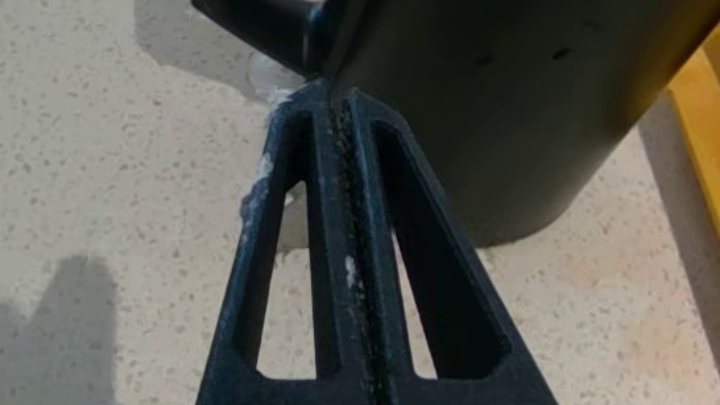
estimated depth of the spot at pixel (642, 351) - 37.8 centimeters
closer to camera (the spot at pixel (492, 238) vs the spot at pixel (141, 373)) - The spot at pixel (141, 373)
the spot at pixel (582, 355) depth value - 37.1 centimeters
